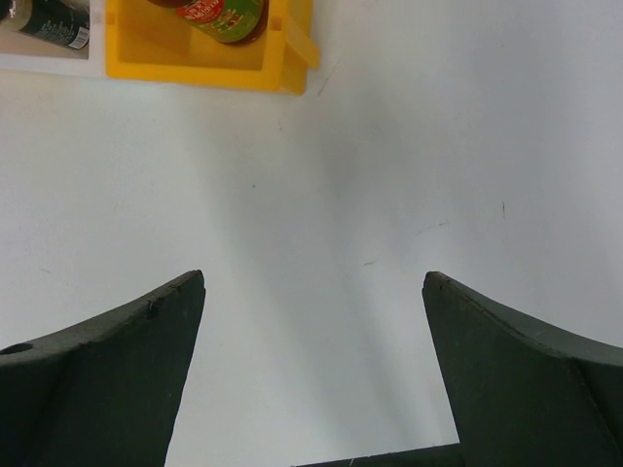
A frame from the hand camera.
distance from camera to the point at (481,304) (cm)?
10.7
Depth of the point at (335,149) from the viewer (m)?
0.288
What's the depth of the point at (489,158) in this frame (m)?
0.261
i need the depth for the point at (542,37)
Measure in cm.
24.0
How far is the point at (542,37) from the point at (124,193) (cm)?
34.9
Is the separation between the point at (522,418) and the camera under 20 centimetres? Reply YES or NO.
YES
